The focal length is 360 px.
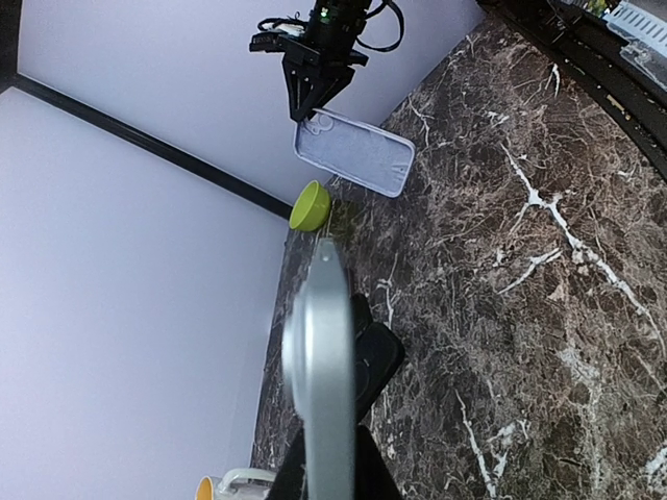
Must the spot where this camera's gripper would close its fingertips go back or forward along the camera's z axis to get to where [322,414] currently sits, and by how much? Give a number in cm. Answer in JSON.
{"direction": "back", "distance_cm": 4.1}

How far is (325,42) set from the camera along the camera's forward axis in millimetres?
332

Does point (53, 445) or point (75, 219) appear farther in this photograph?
point (75, 219)

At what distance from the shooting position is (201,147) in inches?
34.58

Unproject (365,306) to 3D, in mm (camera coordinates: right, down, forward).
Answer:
(54, 75, 477)

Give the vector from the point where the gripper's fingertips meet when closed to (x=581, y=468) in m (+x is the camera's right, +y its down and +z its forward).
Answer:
(0.168, 0.091, 0.073)

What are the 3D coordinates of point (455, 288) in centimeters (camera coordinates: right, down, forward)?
(13.5, 3.8, 35.1)

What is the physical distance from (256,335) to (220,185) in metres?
0.424

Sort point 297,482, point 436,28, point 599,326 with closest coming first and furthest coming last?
point 297,482 < point 599,326 < point 436,28

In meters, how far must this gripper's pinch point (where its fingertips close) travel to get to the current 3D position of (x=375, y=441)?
0.303

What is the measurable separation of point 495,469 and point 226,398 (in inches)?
21.85

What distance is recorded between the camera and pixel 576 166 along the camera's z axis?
26.5cm

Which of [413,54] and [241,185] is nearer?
[413,54]

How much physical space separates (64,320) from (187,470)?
0.359m

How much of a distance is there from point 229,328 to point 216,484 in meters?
0.392

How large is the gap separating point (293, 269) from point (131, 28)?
0.673 metres

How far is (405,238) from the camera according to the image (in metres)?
0.469

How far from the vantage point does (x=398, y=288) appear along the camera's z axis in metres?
0.436

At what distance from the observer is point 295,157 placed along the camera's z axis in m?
0.893

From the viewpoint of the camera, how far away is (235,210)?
92.5cm

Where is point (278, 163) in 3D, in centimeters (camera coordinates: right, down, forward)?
(-12.0, -22.9, 90.8)

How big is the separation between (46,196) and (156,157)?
31.9 cm

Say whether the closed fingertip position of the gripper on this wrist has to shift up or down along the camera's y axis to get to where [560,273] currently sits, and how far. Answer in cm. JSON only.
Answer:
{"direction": "up", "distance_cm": 3.6}

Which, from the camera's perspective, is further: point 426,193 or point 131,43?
point 131,43

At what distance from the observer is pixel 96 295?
1.986ft

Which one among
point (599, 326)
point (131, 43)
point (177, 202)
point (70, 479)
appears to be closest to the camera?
point (599, 326)

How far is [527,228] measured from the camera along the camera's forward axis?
297 millimetres
